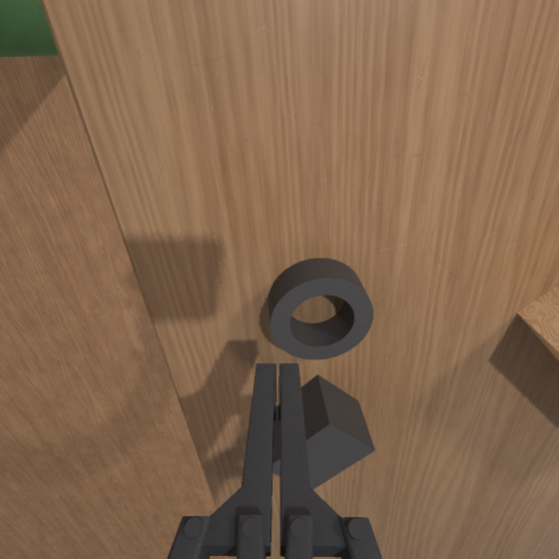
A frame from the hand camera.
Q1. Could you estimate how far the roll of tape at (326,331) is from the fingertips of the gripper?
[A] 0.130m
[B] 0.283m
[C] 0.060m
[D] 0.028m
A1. [C]

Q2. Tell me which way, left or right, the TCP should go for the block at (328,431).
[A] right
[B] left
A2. [A]

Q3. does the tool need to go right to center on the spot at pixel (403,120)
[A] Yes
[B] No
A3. [A]

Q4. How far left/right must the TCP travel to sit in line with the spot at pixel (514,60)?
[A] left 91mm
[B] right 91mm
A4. [B]

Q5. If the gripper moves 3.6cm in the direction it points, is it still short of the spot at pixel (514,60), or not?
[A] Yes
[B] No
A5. [A]

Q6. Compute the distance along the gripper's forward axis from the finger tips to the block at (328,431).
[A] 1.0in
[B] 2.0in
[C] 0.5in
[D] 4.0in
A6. [C]

